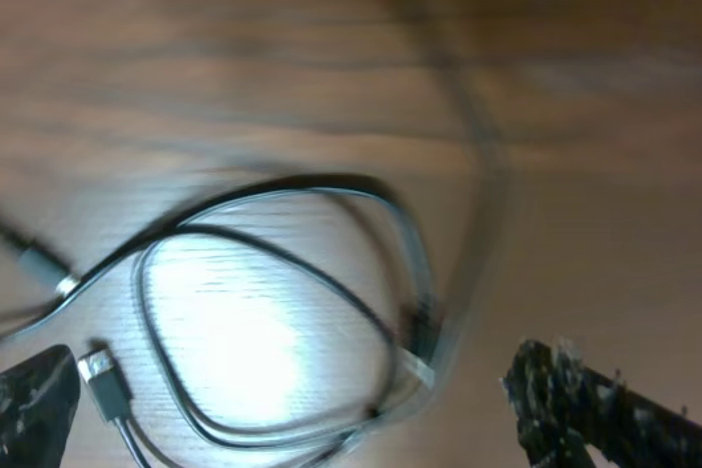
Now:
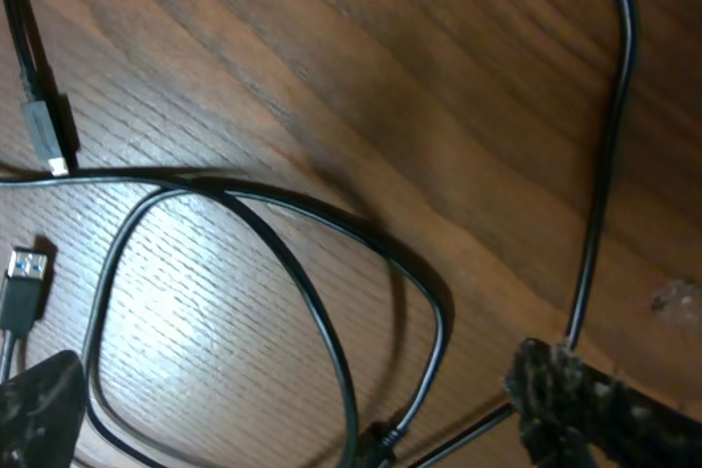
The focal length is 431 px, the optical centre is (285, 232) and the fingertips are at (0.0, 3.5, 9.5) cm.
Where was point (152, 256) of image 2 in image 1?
[171, 301]
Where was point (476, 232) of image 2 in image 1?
[370, 129]
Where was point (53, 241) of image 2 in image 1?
[101, 337]
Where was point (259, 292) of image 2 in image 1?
[256, 274]
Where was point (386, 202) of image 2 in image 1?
[292, 153]
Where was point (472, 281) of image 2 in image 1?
[390, 163]
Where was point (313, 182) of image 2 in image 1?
[239, 174]
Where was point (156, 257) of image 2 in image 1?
[175, 300]
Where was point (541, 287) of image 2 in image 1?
[440, 134]
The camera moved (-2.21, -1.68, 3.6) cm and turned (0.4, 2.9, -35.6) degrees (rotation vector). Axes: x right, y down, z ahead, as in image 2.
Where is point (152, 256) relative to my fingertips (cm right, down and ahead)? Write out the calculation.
Same point in image 1: (171, 301)
Lens distortion: small
With the camera's turn undone = (171, 301) rotated by (-0.4, -2.9, 35.6) degrees = (128, 218)
Parallax in y = 218 − 256 = -38 px
Pixels from centre = 218 − 232 = -14 px
Depth = (focal length × move down − pixels from centre × move ahead) / parallax = (431 × (-1.68) − (-14) × 3.6) / (-38) = (-724.08 − (-50.4)) / (-38) = -673.68 / (-38) = 17.7 cm
Right of the camera = (x − centre x) × depth / focal length = (152 − 285) × 17.7 / 431 = -5.5 cm
Down from the camera = (y − centre y) × depth / focal length = (256 − 232) × 17.7 / 431 = 1.0 cm
From the fingertips = (right, down, depth) − fingertips = (-5.5, 1.0, 17.7) − (0.0, 3.5, 9.5) = (-5.5, -2.5, 8.2) cm
Between the fingers? no
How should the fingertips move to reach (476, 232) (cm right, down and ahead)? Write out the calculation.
Same point in image 1: (370, 129)
Lens distortion: small
With the camera's turn undone = (370, 129) rotated by (-0.4, -2.9, 35.6) degrees = (391, 194)
Parallax in x = 391 − 476 = -85 px
Pixels from centre = 391 − 285 = 106 px
Depth = (focal length × move right − pixels from centre × move ahead) / parallax = (431 × (-2.21) − 106 × 3.6) / (-85) = (-952.51 − 381.6) / (-85) = -1334.11 / (-85) = 15.7 cm
Right of the camera = (x − centre x) × depth / focal length = (476 − 285) × 15.7 / 431 = 7.0 cm
Down from the camera = (y − centre y) × depth / focal length = (232 − 232) × 15.7 / 431 = 0.0 cm
From the fingertips = (right, down, depth) − fingertips = (7.0, 0.0, 15.7) − (0.0, 3.5, 9.5) = (7.0, -3.5, 6.2) cm
Between the fingers? no
